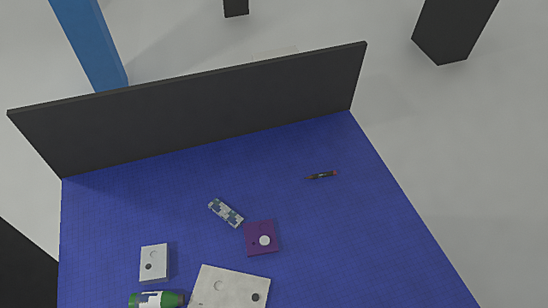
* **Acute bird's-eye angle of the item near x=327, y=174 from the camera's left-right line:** 13 deg
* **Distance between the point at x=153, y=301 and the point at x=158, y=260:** 11.3 centimetres
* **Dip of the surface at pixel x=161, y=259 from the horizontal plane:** 1 deg
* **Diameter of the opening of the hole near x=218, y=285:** 2.6 centimetres
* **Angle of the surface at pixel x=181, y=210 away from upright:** 90 deg
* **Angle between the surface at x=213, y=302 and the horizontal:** 0 deg
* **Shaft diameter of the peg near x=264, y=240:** 3.0 centimetres
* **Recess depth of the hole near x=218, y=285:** 0.6 centimetres
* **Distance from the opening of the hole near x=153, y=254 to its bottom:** 0.4 centimetres
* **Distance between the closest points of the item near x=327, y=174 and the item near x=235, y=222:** 24.4 centimetres
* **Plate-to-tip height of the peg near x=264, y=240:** 0.9 centimetres
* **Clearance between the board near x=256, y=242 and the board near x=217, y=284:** 4.9 centimetres
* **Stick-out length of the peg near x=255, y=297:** 0.6 centimetres
